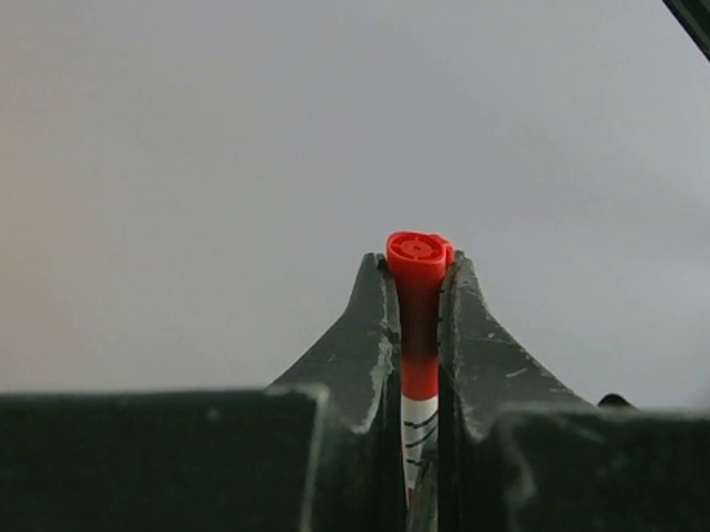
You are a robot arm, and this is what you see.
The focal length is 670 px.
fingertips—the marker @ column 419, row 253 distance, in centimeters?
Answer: approximately 1.2 cm
